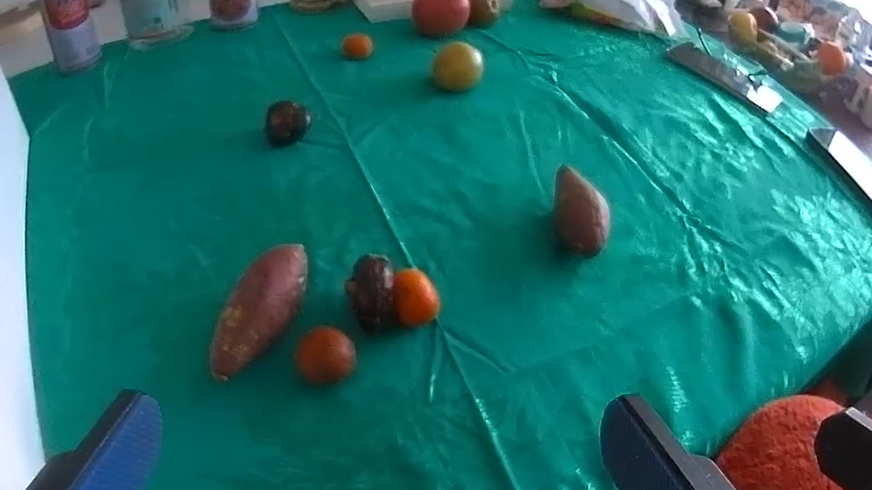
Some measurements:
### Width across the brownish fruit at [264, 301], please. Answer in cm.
3.7 centimeters

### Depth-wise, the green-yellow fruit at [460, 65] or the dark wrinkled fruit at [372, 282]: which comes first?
The dark wrinkled fruit

